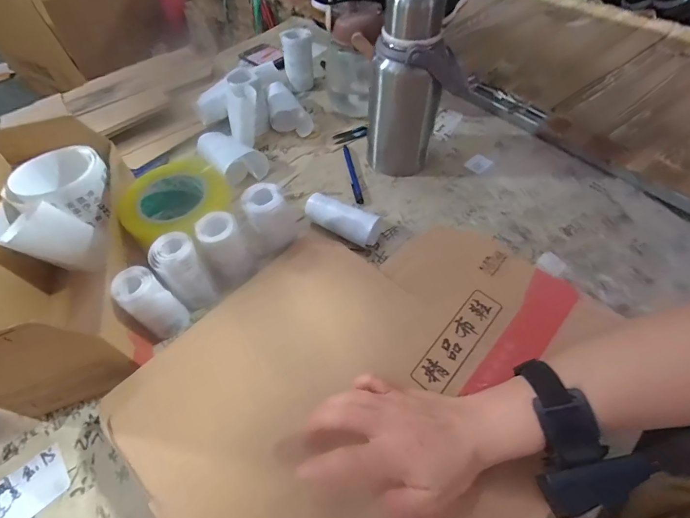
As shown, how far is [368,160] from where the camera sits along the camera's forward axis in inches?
23.17

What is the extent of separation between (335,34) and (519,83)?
1.231 feet

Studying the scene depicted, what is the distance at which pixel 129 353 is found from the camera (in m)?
0.357

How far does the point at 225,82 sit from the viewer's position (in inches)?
22.34

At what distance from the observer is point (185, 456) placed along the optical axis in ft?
1.011

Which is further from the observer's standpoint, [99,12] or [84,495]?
[99,12]

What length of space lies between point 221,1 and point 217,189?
1.917 meters

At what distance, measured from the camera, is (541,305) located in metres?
0.393

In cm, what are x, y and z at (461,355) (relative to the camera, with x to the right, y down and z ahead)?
(11.6, 9.6, 36.8)

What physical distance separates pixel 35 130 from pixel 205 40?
2002 mm

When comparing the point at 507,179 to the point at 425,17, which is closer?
the point at 425,17

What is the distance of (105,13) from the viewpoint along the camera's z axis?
1.944 meters

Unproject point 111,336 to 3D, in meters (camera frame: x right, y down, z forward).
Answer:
(-0.217, 0.071, 0.332)

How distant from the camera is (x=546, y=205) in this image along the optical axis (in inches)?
21.40

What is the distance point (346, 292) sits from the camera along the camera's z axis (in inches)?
15.99

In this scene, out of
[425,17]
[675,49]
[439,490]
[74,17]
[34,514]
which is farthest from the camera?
[74,17]

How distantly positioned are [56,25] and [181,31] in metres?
0.684

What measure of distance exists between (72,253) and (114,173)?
0.115 metres

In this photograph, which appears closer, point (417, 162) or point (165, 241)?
point (165, 241)

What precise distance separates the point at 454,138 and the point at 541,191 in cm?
16.6

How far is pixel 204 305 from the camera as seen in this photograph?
43.5 cm

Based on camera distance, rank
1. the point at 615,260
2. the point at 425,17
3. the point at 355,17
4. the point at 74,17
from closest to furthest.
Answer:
the point at 425,17 → the point at 615,260 → the point at 355,17 → the point at 74,17

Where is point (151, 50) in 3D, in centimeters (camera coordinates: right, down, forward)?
(-118.2, -127.5, 214.7)
